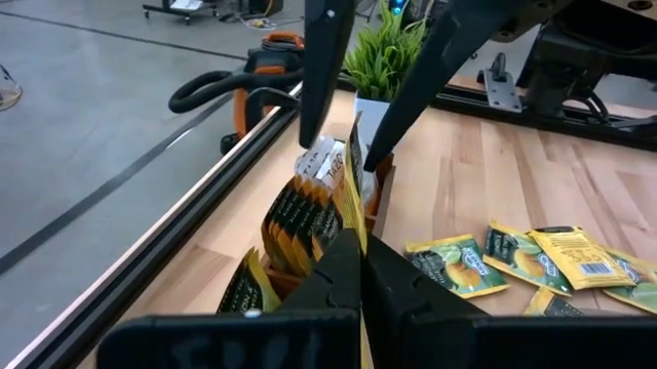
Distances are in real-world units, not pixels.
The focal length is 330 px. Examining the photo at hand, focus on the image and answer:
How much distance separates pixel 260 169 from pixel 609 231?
1.280ft

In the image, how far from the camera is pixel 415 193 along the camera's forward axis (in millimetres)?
382

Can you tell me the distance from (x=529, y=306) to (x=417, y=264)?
94mm

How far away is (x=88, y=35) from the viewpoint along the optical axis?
10.386ft

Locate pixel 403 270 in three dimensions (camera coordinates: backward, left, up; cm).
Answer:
(-7.7, -1.7, -1.9)

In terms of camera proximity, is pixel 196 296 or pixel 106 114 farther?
pixel 106 114

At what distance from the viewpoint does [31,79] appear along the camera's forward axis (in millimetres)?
2364

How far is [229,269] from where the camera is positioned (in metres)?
0.284

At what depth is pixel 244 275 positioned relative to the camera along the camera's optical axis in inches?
7.72

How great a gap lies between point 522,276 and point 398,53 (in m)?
0.257

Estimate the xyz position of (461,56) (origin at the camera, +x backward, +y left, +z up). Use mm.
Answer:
(-99, -39, 39)

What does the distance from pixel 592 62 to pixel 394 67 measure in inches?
12.34

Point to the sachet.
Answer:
(352, 185)

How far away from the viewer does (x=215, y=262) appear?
0.944ft

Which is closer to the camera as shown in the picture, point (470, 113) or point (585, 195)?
point (585, 195)

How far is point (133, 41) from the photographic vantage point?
3110 millimetres

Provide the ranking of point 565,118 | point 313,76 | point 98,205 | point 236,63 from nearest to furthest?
point 313,76
point 565,118
point 98,205
point 236,63

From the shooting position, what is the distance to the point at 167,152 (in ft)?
5.960
